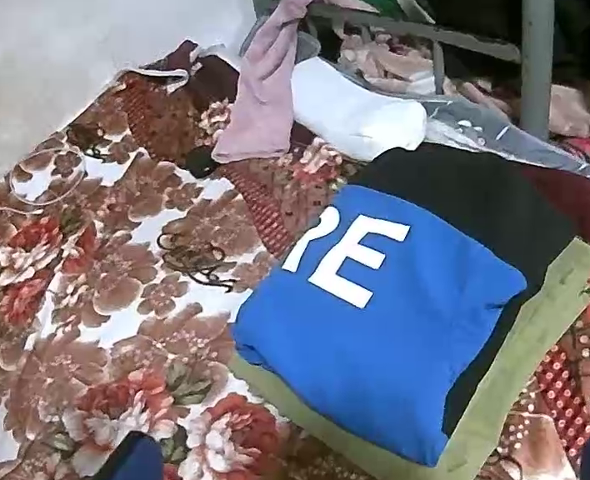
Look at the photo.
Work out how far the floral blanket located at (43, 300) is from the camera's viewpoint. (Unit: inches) 33.0 in
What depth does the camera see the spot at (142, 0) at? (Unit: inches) 45.1 in
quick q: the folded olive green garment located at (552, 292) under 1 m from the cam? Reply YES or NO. YES
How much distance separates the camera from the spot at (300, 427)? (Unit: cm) 54.3 cm
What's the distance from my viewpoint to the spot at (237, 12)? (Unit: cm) 130.0 cm
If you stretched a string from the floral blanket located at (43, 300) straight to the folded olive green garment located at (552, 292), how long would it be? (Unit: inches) 31.6 in
